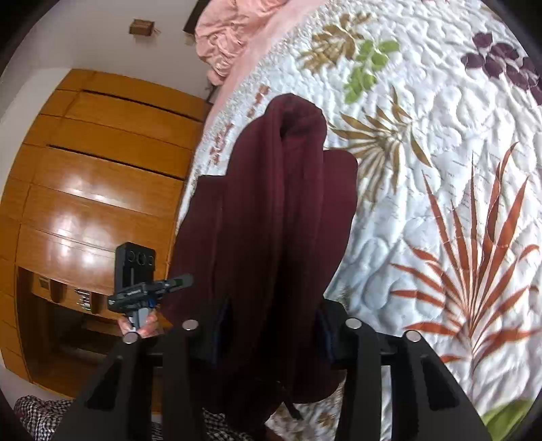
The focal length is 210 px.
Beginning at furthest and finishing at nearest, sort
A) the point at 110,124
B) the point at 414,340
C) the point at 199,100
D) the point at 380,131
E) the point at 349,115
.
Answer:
the point at 199,100
the point at 110,124
the point at 349,115
the point at 380,131
the point at 414,340

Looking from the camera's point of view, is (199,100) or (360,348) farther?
(199,100)

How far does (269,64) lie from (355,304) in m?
0.48

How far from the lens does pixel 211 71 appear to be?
1.02 meters

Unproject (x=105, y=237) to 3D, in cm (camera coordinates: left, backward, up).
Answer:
(147.8, -140.9, -6.7)

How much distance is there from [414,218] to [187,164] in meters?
2.15

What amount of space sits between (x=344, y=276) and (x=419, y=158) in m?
0.09

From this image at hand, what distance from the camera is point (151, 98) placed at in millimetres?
1672

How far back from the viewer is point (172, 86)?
71.30 inches

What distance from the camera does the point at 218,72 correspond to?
1.00 m

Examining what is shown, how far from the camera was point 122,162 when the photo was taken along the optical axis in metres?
1.51

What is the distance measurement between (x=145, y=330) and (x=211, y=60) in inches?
55.73

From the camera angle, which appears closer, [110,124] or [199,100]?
[110,124]

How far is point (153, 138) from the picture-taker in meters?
1.70

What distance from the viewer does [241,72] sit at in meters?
0.64

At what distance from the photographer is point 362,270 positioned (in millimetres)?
112

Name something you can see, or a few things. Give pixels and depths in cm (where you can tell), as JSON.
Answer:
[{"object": "pink crumpled blanket", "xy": [230, 34]}, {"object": "pants", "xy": [280, 190]}, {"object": "bedspread", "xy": [440, 136]}, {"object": "wooden wardrobe", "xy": [102, 170], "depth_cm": 138.6}]

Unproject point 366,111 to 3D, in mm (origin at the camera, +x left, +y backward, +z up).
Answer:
(-73, -128, 91)
